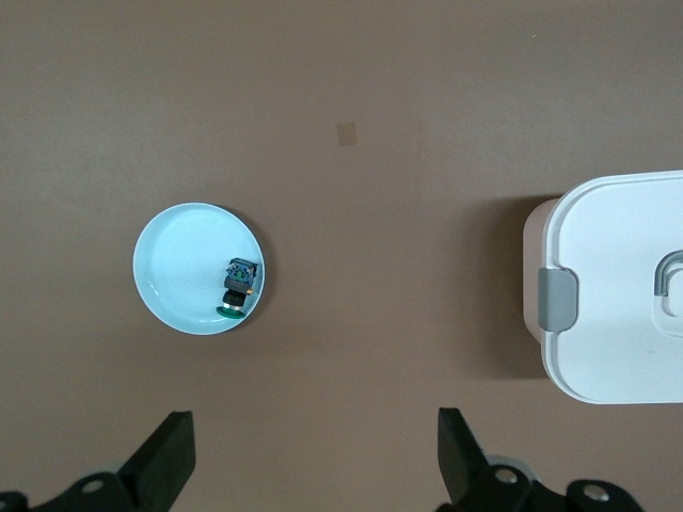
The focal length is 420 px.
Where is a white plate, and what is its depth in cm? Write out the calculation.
Position in the image: (186, 248)
Edge pixels: (133, 268), (264, 268)
Apparent span = 264 − 133 = 131 px
Physical span ≈ 18.1 cm
Distance = focal length × physical span / apparent span = 420 × 18.1 / 131 = 58.0 cm
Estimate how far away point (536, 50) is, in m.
0.516
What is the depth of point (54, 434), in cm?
63.1
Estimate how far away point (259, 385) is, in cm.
60.1
